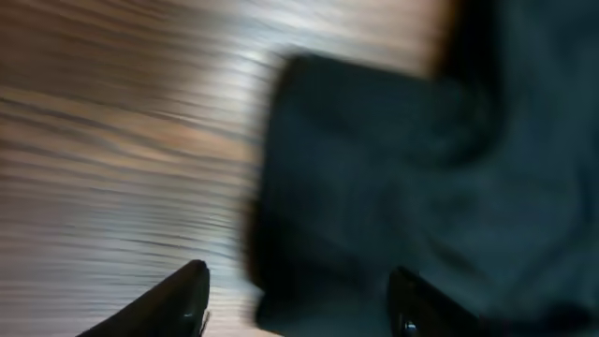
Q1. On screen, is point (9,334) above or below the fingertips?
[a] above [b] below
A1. b

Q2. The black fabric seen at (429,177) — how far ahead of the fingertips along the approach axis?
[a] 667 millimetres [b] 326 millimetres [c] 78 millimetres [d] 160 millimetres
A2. c

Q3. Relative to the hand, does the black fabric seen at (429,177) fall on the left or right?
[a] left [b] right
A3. b

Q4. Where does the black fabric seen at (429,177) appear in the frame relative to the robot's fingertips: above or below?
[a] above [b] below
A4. a

